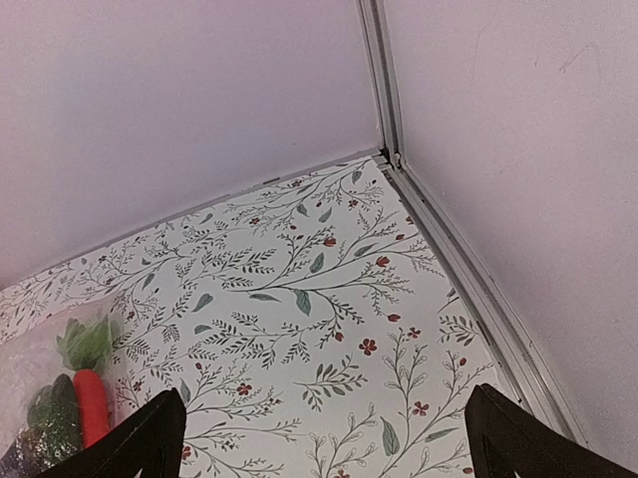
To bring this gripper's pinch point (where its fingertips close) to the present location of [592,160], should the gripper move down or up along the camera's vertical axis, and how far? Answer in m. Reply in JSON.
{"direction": "up", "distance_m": 0.102}

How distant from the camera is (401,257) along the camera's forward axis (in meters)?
0.38

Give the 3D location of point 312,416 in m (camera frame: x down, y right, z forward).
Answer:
(0.159, -0.007, 0.272)

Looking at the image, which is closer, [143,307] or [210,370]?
[210,370]

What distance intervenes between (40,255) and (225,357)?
0.55 meters

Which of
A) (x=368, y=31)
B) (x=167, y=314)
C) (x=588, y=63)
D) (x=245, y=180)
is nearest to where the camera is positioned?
(x=588, y=63)

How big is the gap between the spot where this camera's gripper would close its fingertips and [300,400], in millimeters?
216

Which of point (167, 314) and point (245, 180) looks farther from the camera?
point (245, 180)

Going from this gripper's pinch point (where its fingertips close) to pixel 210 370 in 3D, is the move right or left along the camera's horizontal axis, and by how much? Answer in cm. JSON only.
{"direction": "left", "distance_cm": 11.6}

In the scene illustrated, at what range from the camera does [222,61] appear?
429mm

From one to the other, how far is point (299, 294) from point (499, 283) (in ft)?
0.73

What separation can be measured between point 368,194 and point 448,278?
0.17 m

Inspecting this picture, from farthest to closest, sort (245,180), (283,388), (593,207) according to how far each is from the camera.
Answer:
(245,180), (283,388), (593,207)

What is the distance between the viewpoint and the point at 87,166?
1.549ft

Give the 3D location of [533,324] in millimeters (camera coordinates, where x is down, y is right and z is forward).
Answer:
(85, 210, 282)

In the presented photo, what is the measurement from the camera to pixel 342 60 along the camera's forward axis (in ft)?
1.53

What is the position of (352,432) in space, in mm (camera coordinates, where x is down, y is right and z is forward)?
(165, 27, 254)

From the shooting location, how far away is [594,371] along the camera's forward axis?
194mm

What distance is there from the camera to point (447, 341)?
11.55 inches

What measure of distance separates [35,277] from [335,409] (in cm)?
67.9

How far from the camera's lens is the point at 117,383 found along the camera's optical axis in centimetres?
33.2

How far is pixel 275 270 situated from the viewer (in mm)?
408

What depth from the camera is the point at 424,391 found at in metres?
0.27

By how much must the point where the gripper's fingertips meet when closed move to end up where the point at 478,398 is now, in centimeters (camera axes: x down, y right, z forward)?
(-0.4, 4.6, -0.7)

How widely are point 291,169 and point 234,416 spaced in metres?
0.40

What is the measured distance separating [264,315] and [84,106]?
0.42m
